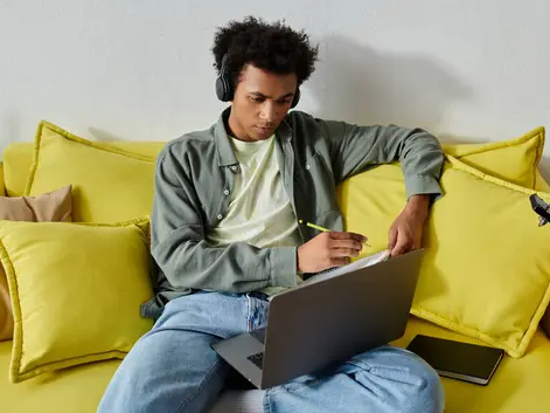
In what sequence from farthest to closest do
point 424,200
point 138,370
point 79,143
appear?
point 79,143
point 424,200
point 138,370

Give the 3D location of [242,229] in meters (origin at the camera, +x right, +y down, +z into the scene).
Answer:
(-0.08, 0.06, 1.59)

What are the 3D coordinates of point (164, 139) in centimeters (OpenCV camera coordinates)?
(-34, -21, 198)

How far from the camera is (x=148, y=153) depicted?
184cm

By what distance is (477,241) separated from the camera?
1.46 metres

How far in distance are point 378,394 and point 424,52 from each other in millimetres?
1012

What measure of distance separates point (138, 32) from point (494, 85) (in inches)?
40.9

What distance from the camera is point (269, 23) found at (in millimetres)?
1808

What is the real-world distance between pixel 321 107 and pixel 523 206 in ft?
2.24

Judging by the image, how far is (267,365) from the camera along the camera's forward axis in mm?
1163

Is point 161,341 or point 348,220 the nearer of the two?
point 161,341

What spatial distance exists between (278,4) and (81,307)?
98cm

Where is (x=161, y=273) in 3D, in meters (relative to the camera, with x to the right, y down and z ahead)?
(-0.29, 0.17, 1.63)

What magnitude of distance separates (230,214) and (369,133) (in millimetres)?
434

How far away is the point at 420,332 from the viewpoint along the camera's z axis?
5.03ft

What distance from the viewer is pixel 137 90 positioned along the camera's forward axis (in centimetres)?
193

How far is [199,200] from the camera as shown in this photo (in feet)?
5.23

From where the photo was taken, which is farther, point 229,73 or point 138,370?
point 229,73

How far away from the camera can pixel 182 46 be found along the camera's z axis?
187cm

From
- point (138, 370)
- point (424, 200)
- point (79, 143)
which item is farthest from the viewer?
point (79, 143)

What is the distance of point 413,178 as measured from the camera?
1.56m

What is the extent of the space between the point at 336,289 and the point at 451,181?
0.58 meters

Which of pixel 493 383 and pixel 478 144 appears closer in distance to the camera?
pixel 493 383
